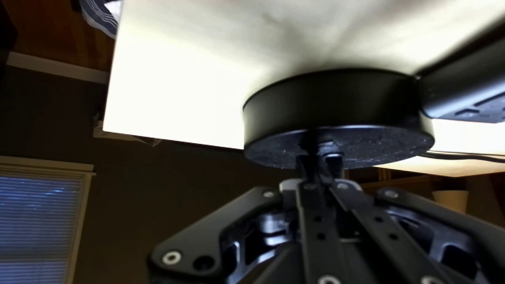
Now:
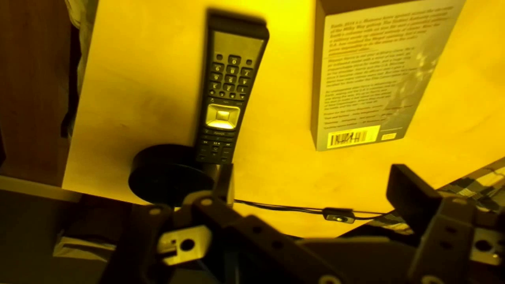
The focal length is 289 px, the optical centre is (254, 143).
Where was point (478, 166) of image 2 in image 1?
out of view
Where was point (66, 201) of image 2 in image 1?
[94, 83]
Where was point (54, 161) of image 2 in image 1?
[72, 38]
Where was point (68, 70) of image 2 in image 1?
out of view
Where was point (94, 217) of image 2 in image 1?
hidden
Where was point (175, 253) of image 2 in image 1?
on the gripper
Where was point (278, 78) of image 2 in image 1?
out of view
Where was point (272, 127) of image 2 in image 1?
out of view
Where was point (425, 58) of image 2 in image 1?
out of view
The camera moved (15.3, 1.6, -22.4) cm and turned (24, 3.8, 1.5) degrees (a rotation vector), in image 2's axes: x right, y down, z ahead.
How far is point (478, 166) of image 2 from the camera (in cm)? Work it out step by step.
Match in image 1: out of view, so can't triangulate
Depth by eye ≈ 41.9 cm
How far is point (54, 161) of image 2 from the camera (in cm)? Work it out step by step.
Match in image 1: (72, 38)
Lens distortion: small
Corrected for the turn = (72, 38) rotated by (-24, -3.8, -1.5) degrees = (54, 167)
Shift in y = 167 - 161 = 6 px, too small to triangulate
Depth by eye ≈ 185.7 cm
